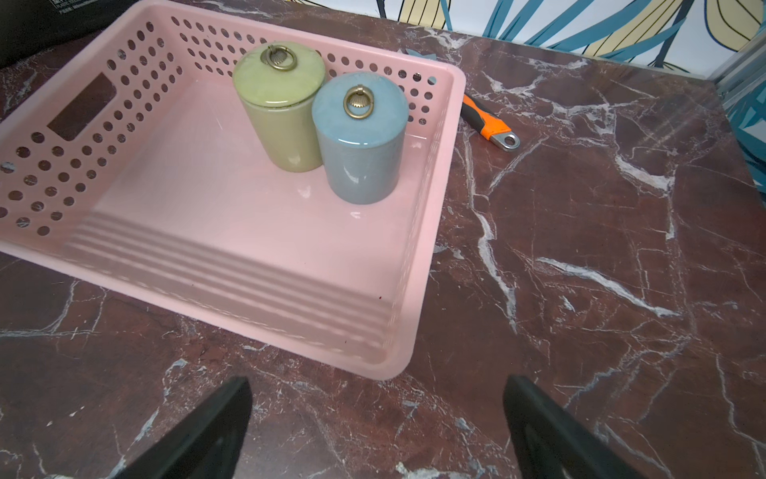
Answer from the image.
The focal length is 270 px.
Looking at this photo's reflection in a mirror, which side of the picture is the pink basket @ (147,200) on, left or right?
=> right
After exchanging the two side halves of this picture, would the left half contain the part of the pink basket @ (147,200)?
=> no
